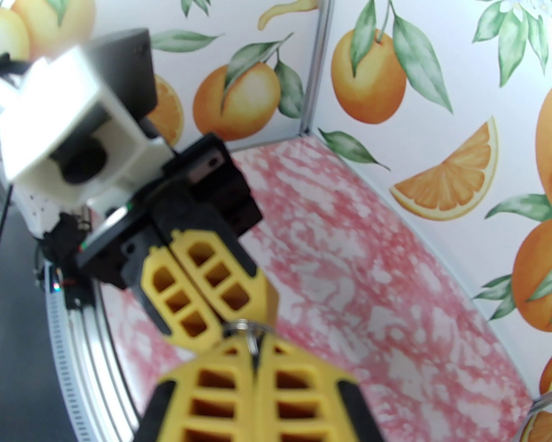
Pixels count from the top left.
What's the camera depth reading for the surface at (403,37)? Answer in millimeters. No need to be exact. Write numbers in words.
five hundred fifteen millimetres
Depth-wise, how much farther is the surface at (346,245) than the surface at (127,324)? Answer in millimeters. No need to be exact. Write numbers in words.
one hundred sixty-four millimetres
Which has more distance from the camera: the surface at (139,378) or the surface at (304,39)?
the surface at (304,39)
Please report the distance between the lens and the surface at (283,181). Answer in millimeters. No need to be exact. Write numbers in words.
seven hundred thirty-eight millimetres
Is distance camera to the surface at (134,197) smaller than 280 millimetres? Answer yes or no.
yes
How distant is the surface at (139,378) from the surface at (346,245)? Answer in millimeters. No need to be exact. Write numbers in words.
four hundred ninety millimetres
